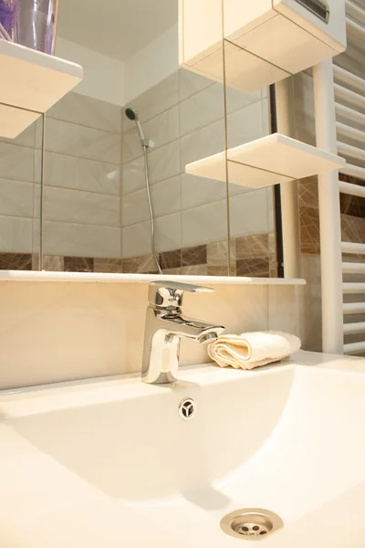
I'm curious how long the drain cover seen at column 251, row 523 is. I'd say 73 mm.
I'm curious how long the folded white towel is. I'd say 135 mm.
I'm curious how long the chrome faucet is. I'd say 134 mm.
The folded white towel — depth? The folded white towel sits about 987 mm away.
